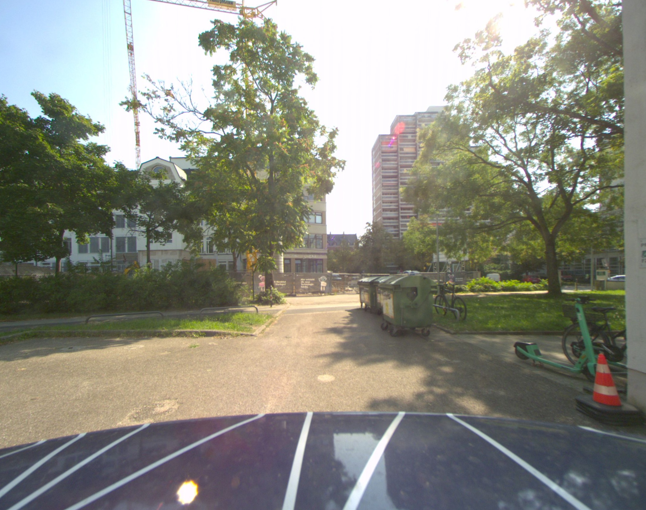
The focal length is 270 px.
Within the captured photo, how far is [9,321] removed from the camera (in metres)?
9.60

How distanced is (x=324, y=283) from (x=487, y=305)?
14.3 metres

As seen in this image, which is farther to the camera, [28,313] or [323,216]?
[323,216]

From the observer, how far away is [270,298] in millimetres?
14110

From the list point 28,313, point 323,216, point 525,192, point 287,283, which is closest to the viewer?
point 28,313

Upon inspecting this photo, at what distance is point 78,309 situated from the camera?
10.6 meters

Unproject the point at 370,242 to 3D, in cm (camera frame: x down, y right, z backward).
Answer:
(-242, 927, -5524)

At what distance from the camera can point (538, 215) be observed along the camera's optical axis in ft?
51.7

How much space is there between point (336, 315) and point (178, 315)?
269 inches

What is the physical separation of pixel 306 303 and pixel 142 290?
8.83m

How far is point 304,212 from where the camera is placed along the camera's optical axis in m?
14.0

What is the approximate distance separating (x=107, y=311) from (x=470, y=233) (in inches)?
856

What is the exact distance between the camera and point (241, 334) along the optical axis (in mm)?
6862

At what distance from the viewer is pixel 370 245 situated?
54.7 metres

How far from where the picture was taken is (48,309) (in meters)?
10.7

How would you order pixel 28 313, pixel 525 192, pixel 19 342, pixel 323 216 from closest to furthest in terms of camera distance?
pixel 19 342 < pixel 28 313 < pixel 525 192 < pixel 323 216

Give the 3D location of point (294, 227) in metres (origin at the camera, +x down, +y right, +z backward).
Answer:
(-1.24, -1.34, -12.65)

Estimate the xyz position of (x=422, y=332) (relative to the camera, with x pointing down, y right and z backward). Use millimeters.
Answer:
(1799, 2264, -6236)

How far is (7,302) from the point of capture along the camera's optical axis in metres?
10.3

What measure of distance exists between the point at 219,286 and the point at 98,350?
24.0ft

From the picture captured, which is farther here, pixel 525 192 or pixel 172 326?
pixel 525 192

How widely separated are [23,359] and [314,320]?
7.44 m

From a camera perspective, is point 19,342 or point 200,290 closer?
point 19,342
